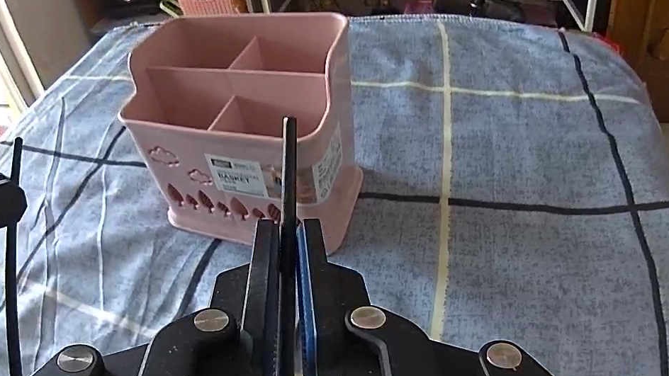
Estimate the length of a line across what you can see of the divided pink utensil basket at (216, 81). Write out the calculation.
Physical span: about 16.8 cm
Edge pixels: (237, 16), (243, 242)
Apparent span = sqrt((243 - 237)^2 + (242 - 16)^2) = 226 px
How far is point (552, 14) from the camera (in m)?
1.254
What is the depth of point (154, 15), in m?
1.488
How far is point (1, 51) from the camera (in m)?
1.269
